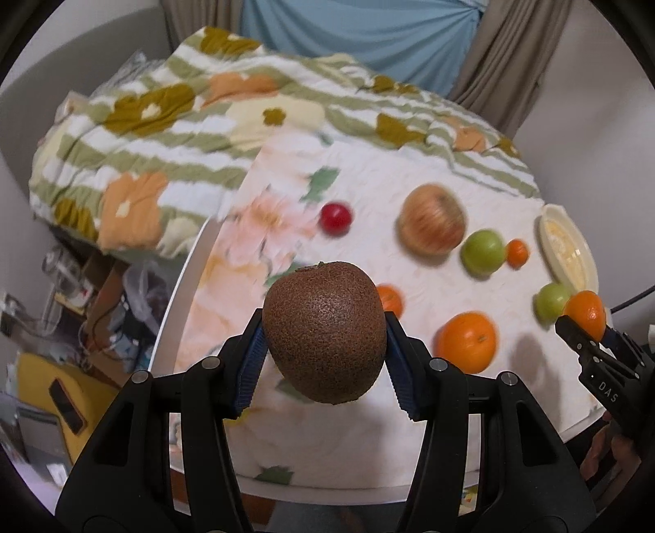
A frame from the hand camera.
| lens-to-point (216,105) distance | 24.5 in |
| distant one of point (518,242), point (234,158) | Point (234,158) |
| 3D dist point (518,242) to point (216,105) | 32.0 in |
